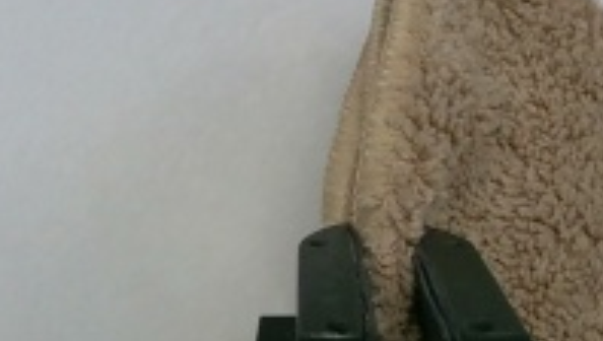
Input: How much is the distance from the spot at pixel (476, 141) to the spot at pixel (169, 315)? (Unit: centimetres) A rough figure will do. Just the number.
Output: 8
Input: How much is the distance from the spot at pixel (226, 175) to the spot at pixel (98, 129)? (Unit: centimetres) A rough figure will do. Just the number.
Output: 4
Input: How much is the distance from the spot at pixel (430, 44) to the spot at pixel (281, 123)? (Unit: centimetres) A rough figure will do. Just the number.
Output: 7
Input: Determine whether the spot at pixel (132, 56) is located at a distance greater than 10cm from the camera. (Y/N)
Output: Y.
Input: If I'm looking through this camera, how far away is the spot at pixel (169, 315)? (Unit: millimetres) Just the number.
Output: 153
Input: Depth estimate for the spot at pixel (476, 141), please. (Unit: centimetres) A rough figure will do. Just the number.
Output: 12
